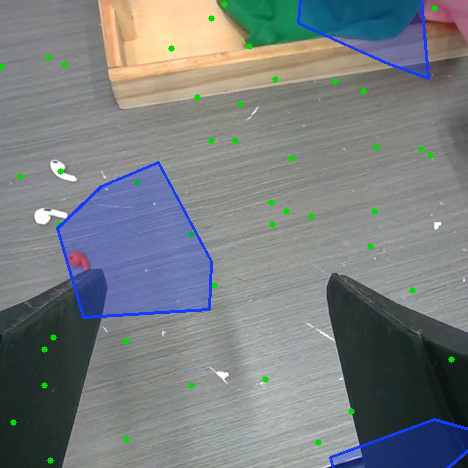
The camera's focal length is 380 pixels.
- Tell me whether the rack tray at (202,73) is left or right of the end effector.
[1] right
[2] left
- 2
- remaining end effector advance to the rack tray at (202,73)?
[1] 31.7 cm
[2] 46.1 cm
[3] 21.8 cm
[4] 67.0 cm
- 1
